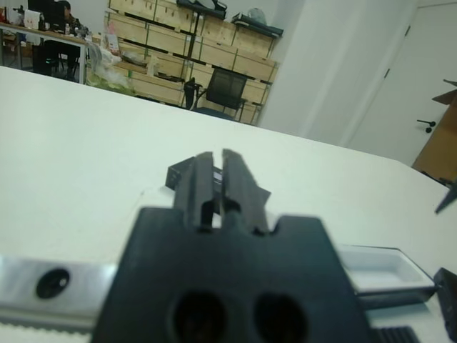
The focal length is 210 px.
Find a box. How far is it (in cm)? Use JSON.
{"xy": [400, 286], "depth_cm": 16.3}
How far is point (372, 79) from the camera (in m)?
2.396
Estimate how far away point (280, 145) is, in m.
0.550
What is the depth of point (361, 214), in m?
0.315
